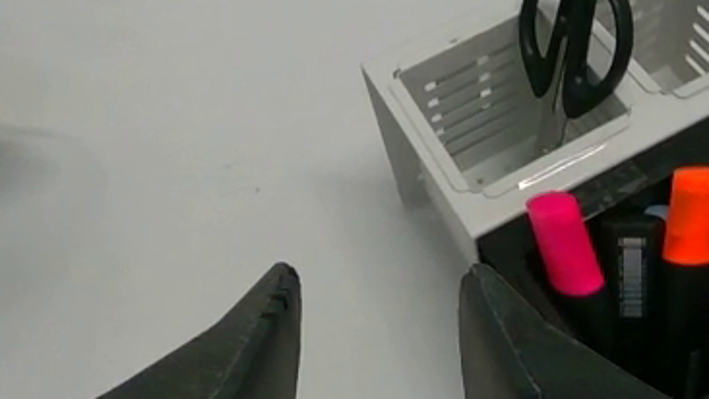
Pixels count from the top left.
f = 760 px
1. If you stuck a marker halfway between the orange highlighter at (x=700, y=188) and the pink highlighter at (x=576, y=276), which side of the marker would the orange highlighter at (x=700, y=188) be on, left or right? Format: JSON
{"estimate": "right"}
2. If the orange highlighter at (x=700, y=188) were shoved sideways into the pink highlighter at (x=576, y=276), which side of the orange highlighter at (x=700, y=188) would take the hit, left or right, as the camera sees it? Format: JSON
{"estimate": "left"}
